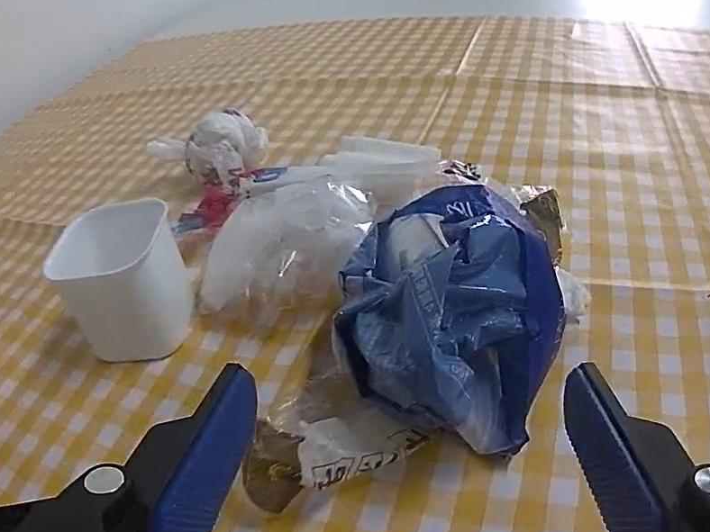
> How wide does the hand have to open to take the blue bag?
Around 8.9 cm, I'd say.
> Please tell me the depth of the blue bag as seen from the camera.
Looks like 17.8 cm.
